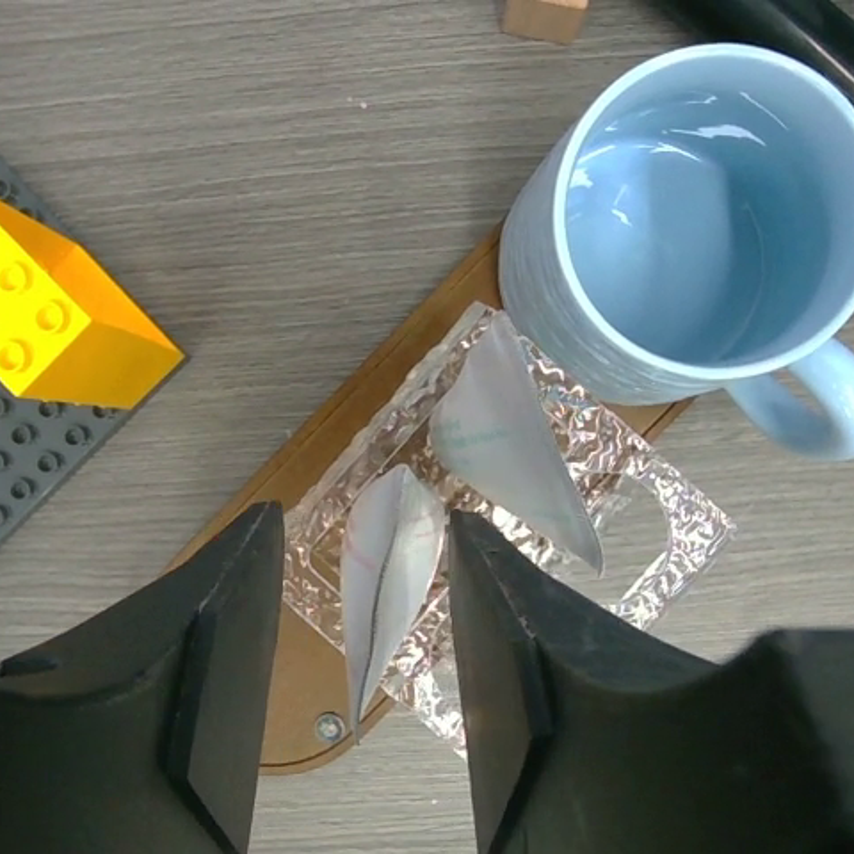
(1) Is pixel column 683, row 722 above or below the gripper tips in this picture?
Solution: Pixel column 683, row 722 appears below the gripper tips in the picture.
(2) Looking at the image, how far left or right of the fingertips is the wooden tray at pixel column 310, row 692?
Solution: For the wooden tray at pixel column 310, row 692: 2.2 cm left.
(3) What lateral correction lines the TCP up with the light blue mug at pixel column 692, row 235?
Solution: Close to 12.2 cm right.
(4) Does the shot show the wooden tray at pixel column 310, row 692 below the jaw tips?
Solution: Yes.
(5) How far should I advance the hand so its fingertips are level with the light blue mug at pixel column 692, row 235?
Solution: About 15.5 cm along the axis.
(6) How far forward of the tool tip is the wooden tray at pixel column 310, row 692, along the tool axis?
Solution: About 3.1 cm.
